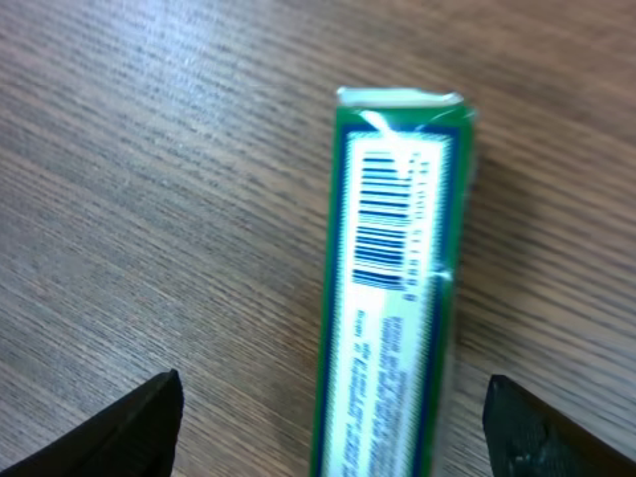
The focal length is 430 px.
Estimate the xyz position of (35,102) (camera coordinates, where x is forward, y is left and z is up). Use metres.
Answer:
(0.130, 0.084, 0.041)

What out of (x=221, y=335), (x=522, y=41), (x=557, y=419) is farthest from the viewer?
(x=221, y=335)

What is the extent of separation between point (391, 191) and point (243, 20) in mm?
71

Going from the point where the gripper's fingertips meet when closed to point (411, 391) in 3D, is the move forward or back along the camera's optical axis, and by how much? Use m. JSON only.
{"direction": "back", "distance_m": 0.017}

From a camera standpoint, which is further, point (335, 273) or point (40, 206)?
point (40, 206)

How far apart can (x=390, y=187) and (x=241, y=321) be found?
66 millimetres

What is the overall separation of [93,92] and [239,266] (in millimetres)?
66

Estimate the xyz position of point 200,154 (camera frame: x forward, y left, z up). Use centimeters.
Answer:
(11.9, 3.2, 2.3)

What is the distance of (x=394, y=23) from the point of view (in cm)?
10.5

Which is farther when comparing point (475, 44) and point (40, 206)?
point (40, 206)

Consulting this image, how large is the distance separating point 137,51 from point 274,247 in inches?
2.66

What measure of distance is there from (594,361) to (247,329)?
89 millimetres

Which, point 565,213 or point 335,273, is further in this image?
point 565,213

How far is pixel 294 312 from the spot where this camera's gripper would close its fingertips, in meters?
0.028

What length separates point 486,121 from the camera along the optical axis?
0.102 meters

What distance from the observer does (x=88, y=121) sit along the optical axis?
127mm

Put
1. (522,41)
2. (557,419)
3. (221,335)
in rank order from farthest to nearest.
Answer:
(221,335)
(522,41)
(557,419)

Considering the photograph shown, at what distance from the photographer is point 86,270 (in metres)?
0.131

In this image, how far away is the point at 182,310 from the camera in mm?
125

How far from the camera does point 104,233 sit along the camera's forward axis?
0.128 m

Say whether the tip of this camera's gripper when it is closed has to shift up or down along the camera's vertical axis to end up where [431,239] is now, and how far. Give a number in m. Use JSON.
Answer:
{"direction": "up", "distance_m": 0.034}

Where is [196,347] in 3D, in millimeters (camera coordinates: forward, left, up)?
(125, 35, -31)

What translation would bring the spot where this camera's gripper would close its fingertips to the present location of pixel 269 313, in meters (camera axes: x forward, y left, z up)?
(0.024, 0.016, 0.014)

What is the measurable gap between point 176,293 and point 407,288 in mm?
75

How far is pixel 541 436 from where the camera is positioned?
6.8 cm

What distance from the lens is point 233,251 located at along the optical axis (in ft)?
0.392

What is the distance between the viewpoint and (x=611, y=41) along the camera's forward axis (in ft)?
0.311
